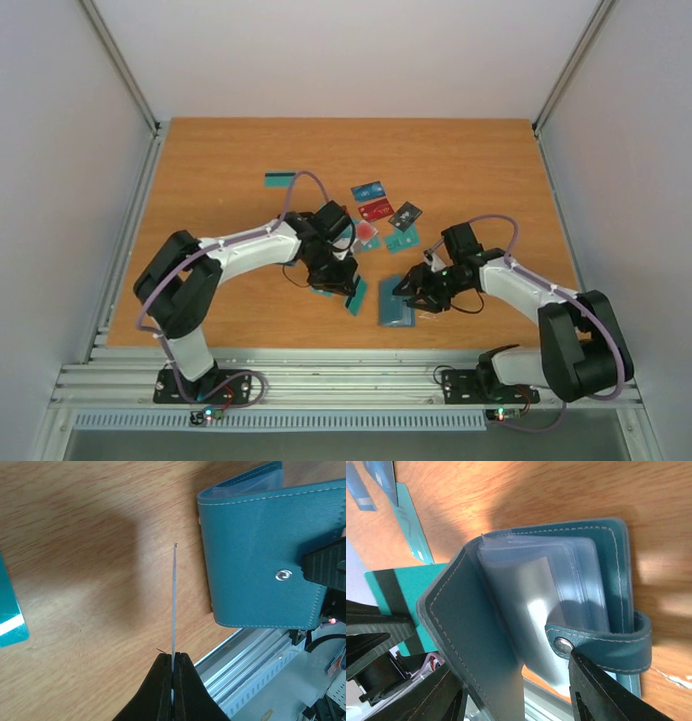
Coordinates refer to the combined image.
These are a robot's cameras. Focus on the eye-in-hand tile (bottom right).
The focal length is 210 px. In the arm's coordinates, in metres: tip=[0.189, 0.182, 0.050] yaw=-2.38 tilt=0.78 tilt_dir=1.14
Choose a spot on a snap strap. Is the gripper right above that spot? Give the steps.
Snap strap: at (605, 648)
Spot straight below the gripper: (518, 665)
Offset right in the picture ≈ 0.026 m
Offset up in the picture ≈ 0.018 m
Picture right, in the arm's axes = (cos(yaw), sin(yaw)) = (cos(-2.38), sin(-2.38)) = (-0.724, -0.690)
Picture up, in the arm's axes = (-sin(yaw), cos(yaw)) = (0.690, -0.724)
Move = offset right × picture right + offset up × picture up = 0.026 × (-0.724, -0.690) + 0.018 × (0.690, -0.724) = (-0.006, -0.031) m
Goal = tip + move = (0.189, 0.182) + (-0.006, -0.031) = (0.183, 0.151) m
Length of the move = √((-0.006)² + (-0.031)²) = 0.032 m
Lined up (within 0.02 m)? 0.032 ≥ 0.02, so no
